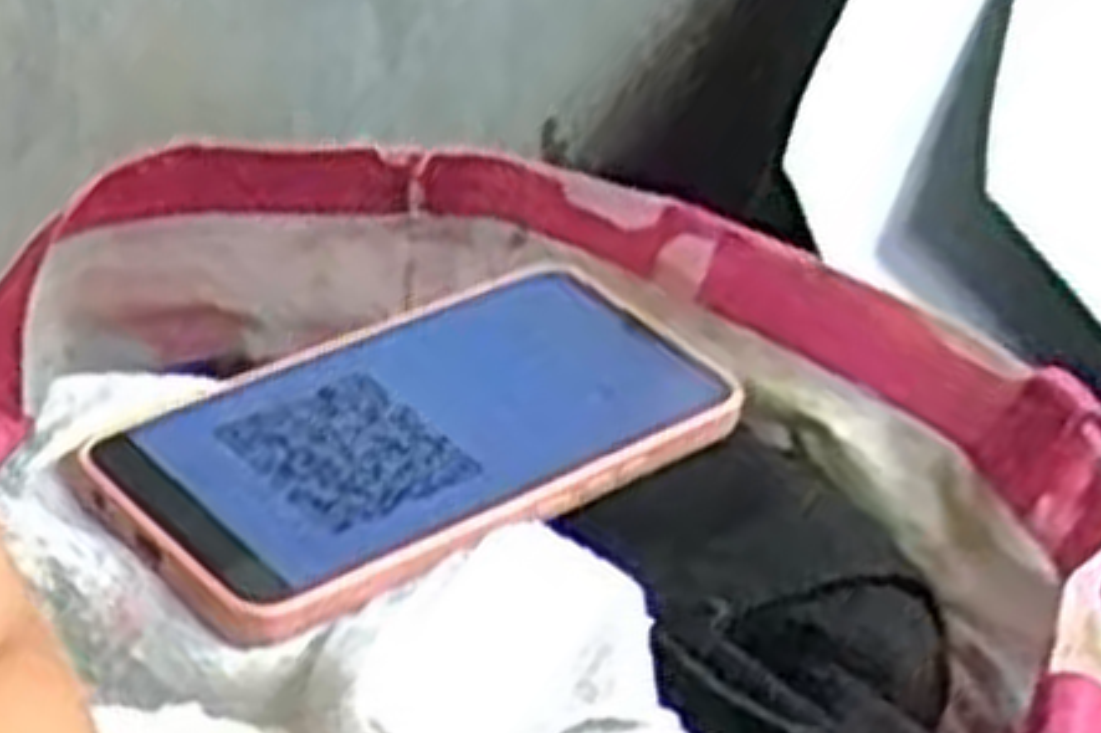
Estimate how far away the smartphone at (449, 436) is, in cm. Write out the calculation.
Edge pixels: (153, 562), (678, 338)
Actual size across the line of sight ~ 14.4 cm
Apparent size = sqrt((678 - 153)**2 + (562 - 338)**2) = 571 px
Focal length ~ 1990 px
Depth = focal length * actual size / apparent size = 1990 * 14.4 / 571 = 50.2 cm
